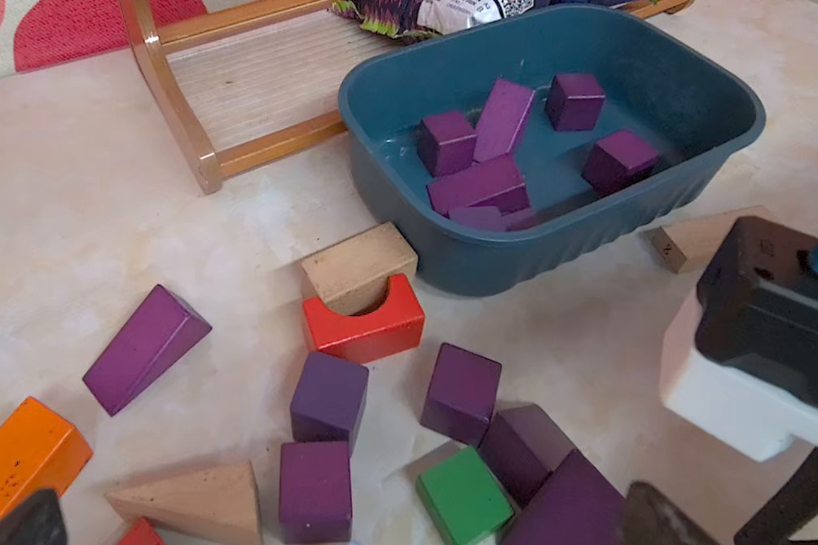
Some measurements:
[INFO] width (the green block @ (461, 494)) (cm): 3.2
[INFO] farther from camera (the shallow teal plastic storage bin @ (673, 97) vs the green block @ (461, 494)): shallow teal plastic storage bin
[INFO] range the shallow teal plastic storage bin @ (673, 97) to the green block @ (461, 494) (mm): 293
